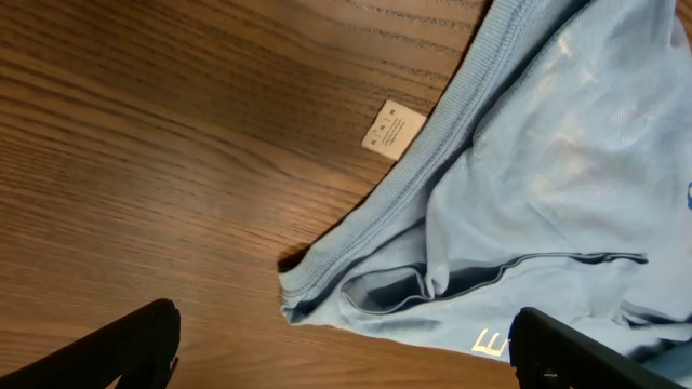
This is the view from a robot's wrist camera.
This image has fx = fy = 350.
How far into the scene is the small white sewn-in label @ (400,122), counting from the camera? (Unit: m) 0.17 meters.
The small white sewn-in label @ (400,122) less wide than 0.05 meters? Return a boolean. True
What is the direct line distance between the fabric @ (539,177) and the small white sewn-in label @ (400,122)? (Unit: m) 0.08 meters.
